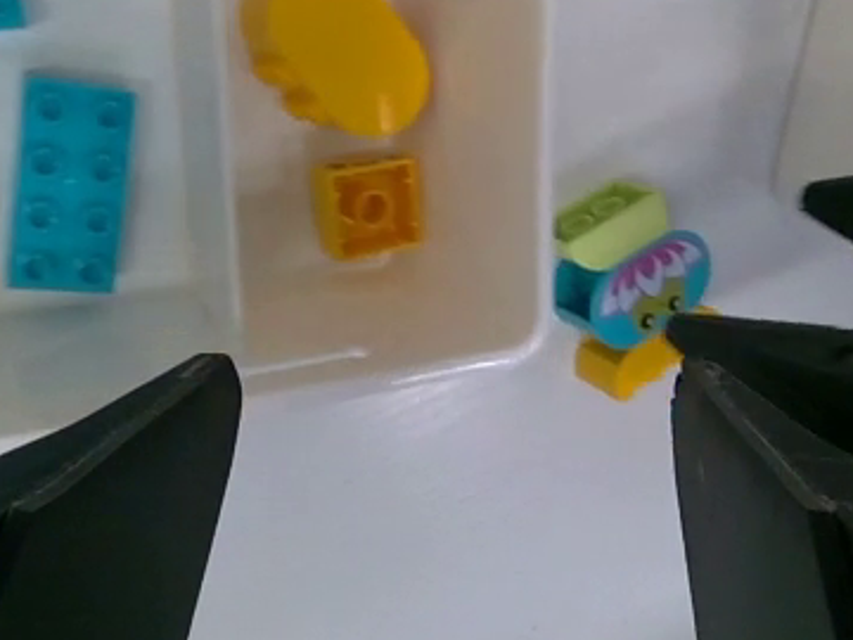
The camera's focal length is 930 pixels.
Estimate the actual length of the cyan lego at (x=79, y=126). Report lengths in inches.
Looks like 2.4 in.
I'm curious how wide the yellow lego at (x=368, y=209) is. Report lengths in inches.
My estimate is 1.4 in.
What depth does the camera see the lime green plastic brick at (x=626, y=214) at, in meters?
It's about 0.371 m away.
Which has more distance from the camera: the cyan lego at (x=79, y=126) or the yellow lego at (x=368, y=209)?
Probably the yellow lego.
